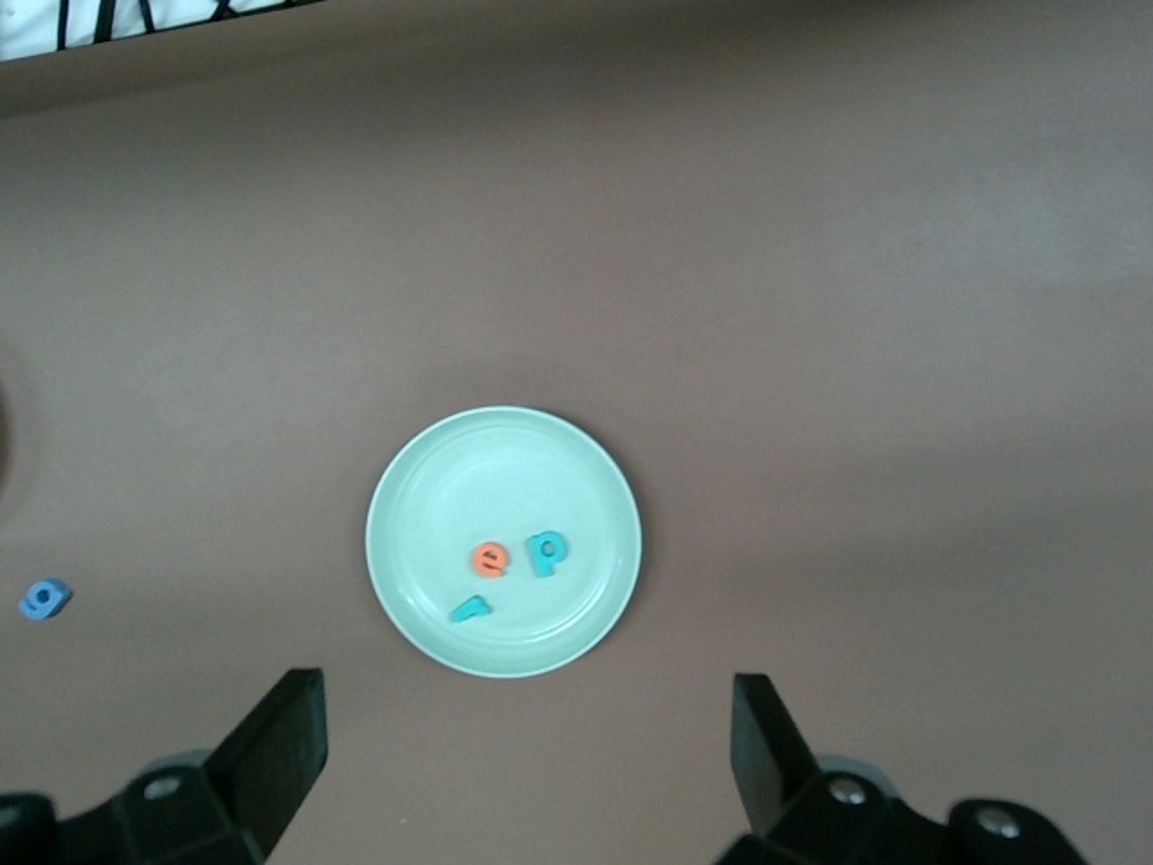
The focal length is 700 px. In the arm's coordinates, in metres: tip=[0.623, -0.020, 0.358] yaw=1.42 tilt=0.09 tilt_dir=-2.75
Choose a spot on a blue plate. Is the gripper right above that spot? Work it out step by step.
Blue plate: at (501, 491)
Going straight down, the gripper lands at: (585, 498)
Error right in the picture ≈ -0.061 m
Error up in the picture ≈ 0.005 m
Picture right, in the arm's axes = (cos(yaw), sin(yaw)) = (cos(1.42), sin(1.42)) = (0.150, 0.989)
Picture up, in the arm's axes = (-sin(yaw), cos(yaw)) = (-0.989, 0.150)
Move = error right × picture right + error up × picture up = -0.061 × (0.150, 0.989) + 0.005 × (-0.989, 0.150) = (-0.014, -0.060) m
Target = tip + move = (0.623, -0.020) + (-0.014, -0.060) = (0.609, -0.080) m
Distance to move = √((-0.014)² + (-0.060)²) = 0.062 m
Lined up (within 0.02 m)? 0.062 ≥ 0.02, so no
